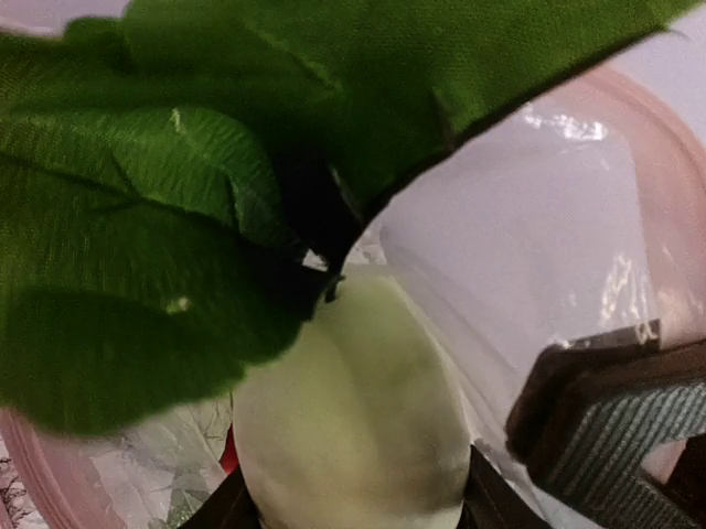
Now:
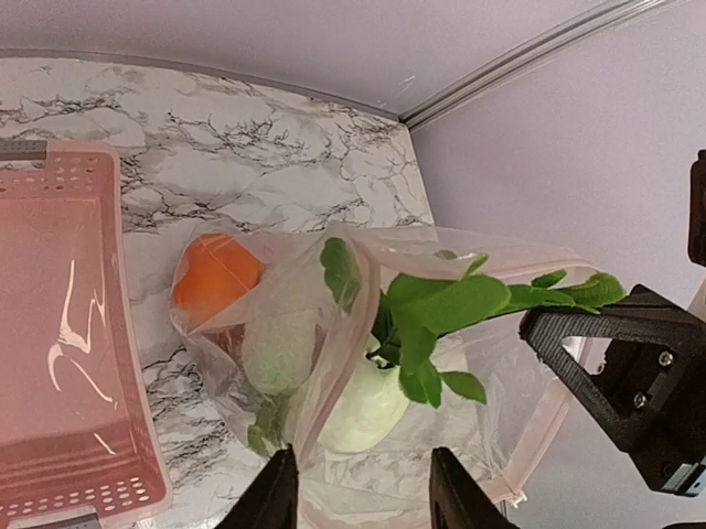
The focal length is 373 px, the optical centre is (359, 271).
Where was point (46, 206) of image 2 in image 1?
out of view
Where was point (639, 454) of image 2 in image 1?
on the gripper
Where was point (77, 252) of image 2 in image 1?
out of view
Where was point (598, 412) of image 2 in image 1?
moved
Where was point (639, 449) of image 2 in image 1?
on the gripper
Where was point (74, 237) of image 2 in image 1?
out of view
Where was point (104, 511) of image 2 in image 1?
out of view
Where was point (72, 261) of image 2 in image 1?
out of view
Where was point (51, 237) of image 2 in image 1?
out of view
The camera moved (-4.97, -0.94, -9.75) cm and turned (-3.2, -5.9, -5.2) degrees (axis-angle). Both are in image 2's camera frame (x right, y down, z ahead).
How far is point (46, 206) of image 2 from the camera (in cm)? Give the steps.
Match in image 1: out of view, so can't triangulate
Depth by eye ≈ 26.3 cm
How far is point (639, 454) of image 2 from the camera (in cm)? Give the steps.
Match in image 1: it moves with the camera, so can't triangulate
Depth by eye ≈ 11.8 cm
